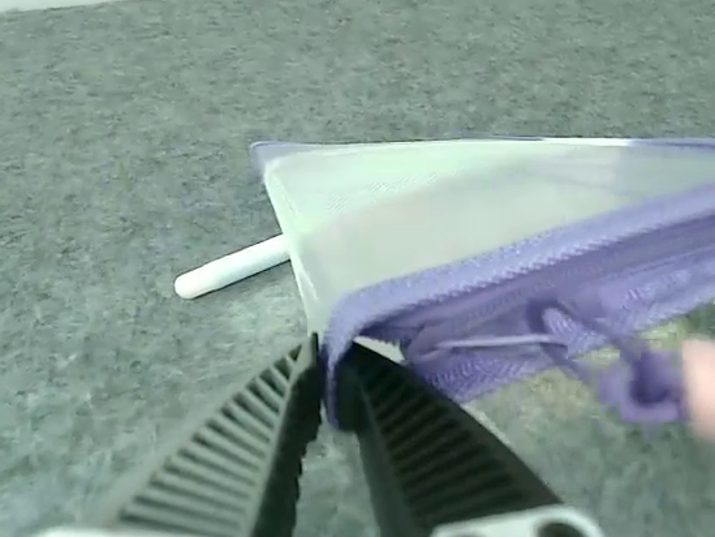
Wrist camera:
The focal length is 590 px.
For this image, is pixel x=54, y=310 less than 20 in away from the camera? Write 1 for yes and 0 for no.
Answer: 1
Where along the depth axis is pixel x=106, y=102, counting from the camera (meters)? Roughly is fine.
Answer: 0.34
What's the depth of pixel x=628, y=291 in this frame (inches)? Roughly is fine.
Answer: 5
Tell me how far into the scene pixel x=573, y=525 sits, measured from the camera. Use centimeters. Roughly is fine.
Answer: 7
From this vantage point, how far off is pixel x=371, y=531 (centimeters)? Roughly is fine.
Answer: 20
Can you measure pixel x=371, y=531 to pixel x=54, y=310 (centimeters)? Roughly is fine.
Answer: 16
